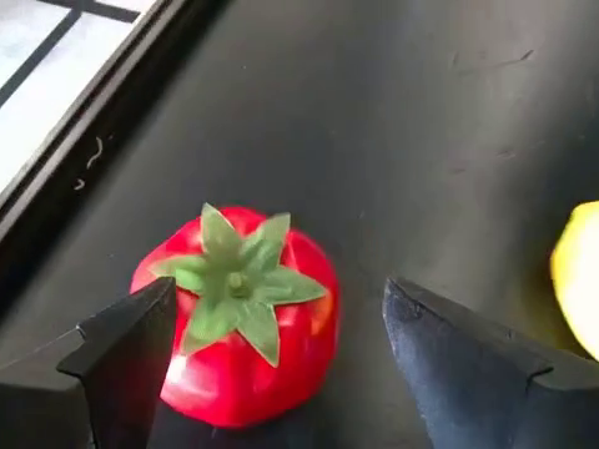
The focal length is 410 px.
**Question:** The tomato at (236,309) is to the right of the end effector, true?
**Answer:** No

